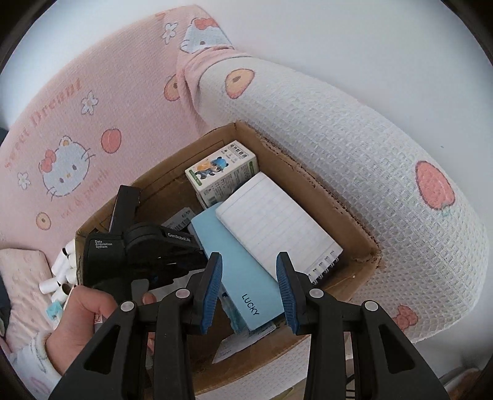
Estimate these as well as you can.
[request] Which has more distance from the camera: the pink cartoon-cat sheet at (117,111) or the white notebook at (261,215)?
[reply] the pink cartoon-cat sheet
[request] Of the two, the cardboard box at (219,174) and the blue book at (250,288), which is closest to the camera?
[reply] the blue book
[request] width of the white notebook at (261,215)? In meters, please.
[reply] ~0.071 m
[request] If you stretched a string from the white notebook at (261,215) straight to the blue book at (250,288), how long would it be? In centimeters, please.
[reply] ~7.7 cm
